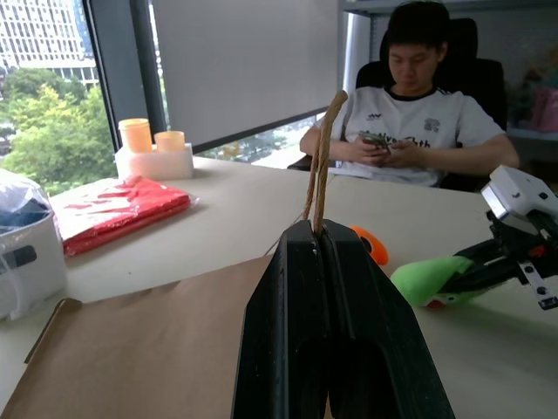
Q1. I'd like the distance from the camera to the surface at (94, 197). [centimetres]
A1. Around 59.0 centimetres

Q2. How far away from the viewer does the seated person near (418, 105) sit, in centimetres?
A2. Around 91.9 centimetres

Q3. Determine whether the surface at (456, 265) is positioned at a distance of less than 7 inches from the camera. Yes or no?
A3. No

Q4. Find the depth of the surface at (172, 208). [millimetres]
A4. Around 578 millimetres

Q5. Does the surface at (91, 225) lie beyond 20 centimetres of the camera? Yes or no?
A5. Yes

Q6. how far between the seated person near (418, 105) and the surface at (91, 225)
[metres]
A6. Around 0.830 metres

